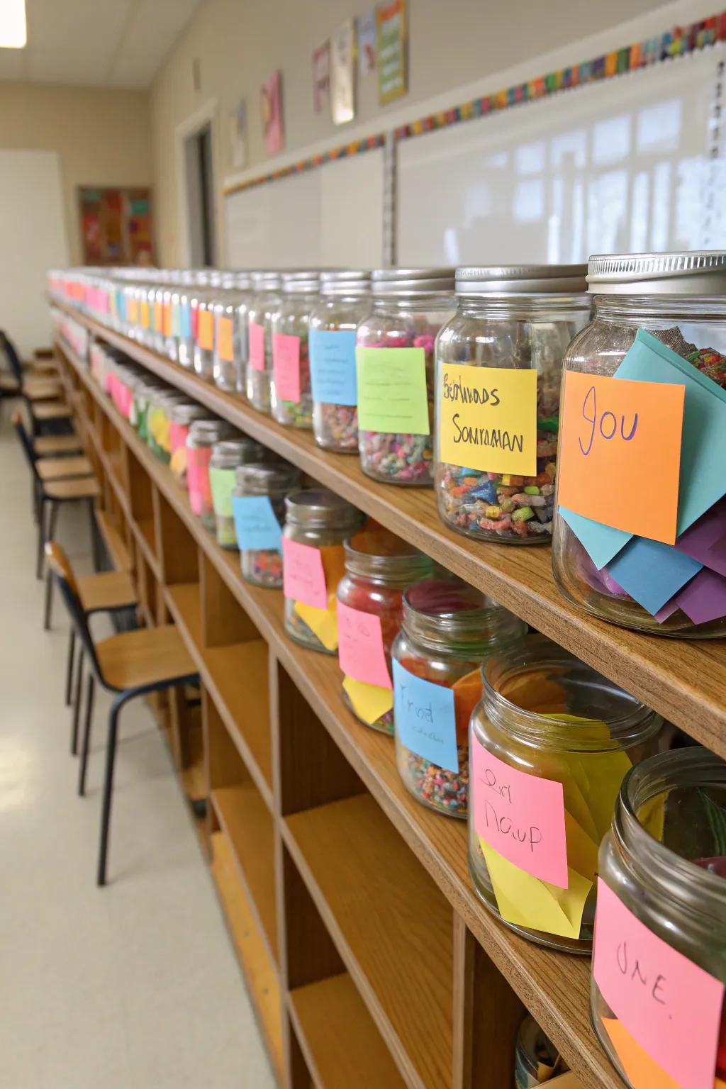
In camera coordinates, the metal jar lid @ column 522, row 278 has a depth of 829 millimeters.
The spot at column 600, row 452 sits 705 millimeters from the camera.
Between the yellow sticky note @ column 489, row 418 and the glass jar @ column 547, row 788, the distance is 242 millimeters.
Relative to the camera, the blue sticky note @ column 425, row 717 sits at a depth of 1002 millimeters.
